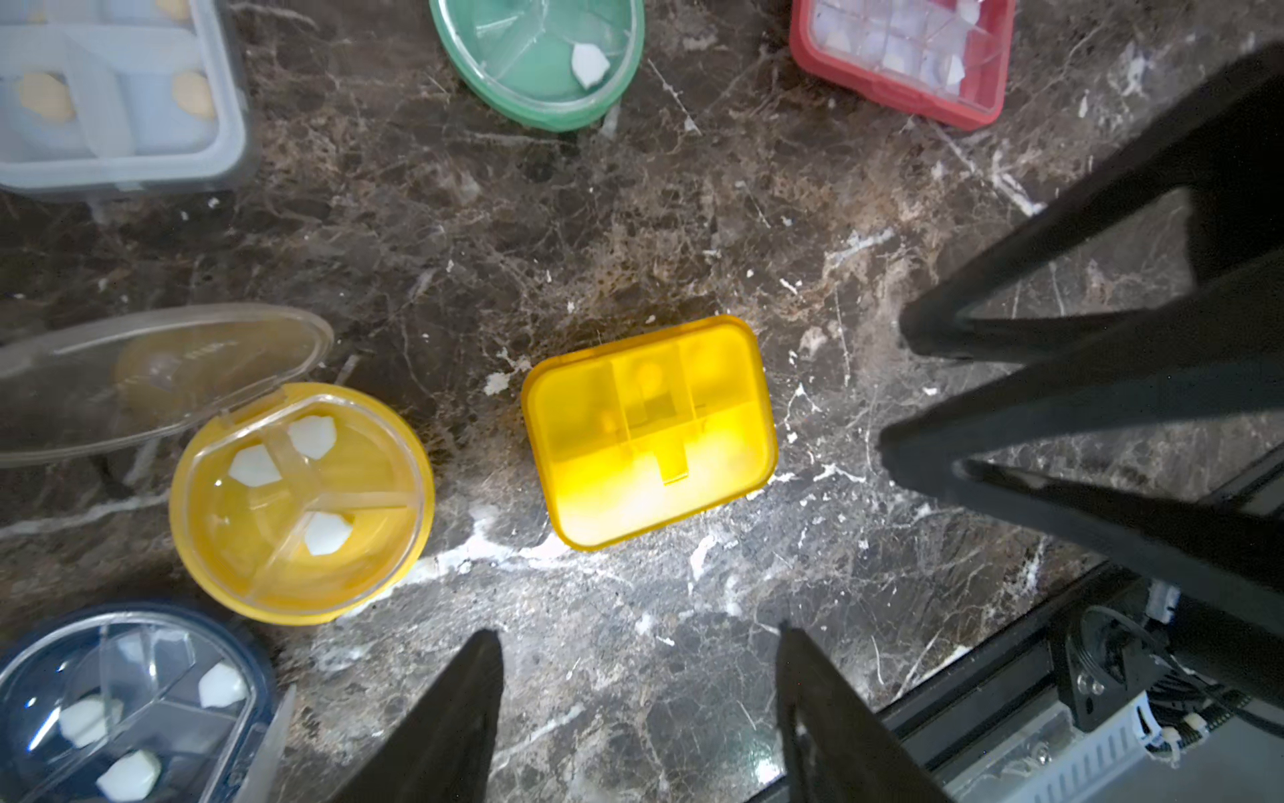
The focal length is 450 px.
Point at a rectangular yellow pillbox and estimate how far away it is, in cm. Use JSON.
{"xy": [649, 413], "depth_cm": 17.5}
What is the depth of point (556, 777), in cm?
19.4
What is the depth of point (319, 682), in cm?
16.6
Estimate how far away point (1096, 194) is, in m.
0.101
